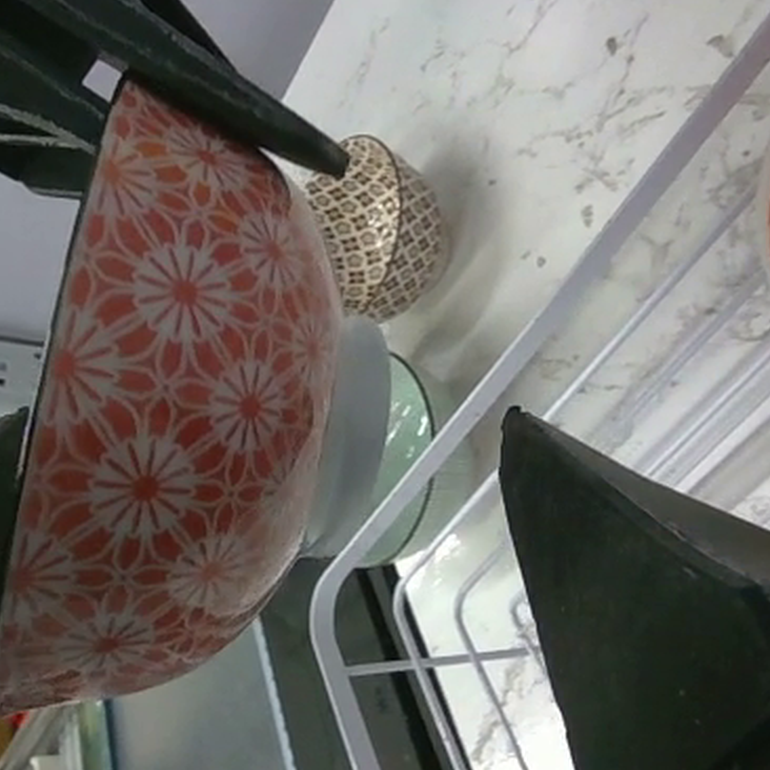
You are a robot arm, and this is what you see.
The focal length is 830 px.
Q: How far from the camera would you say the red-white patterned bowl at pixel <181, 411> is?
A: 0.108 metres
